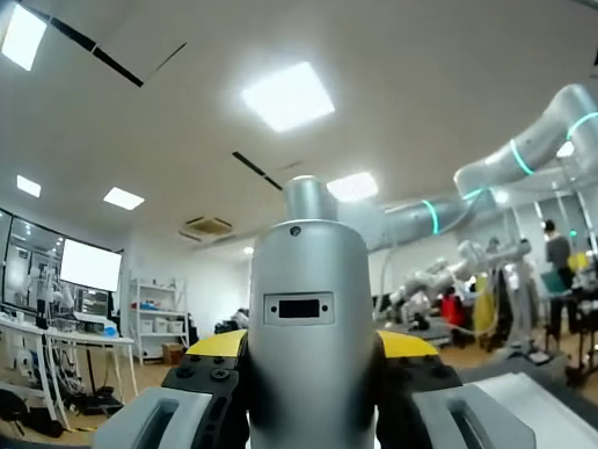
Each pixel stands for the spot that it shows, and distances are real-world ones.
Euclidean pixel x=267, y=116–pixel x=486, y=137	258.5cm
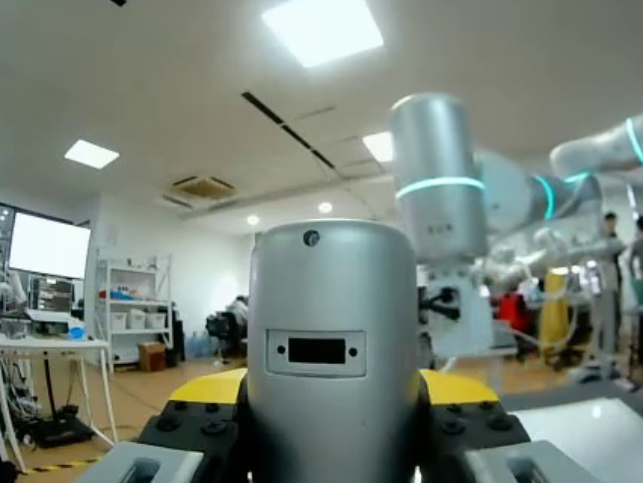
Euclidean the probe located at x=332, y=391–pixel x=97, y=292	498.3cm
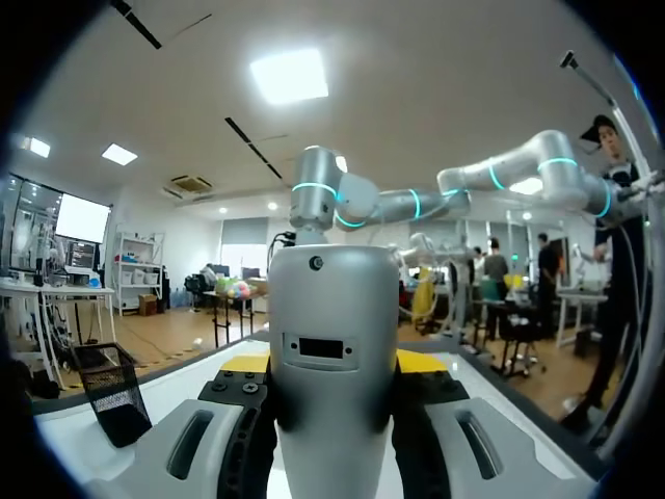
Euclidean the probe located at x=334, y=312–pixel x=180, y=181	454.9cm
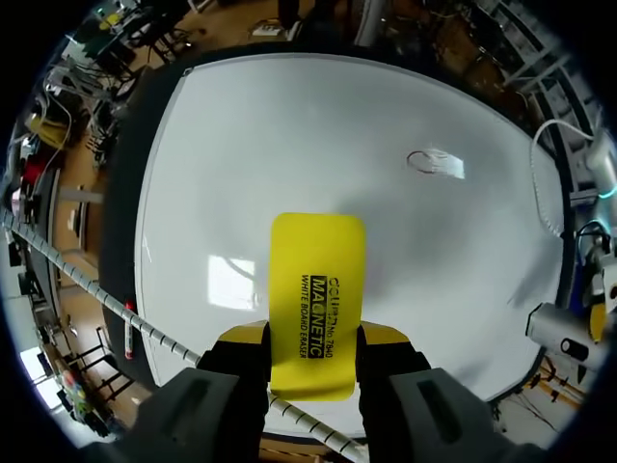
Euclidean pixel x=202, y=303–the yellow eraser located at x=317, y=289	18.9cm
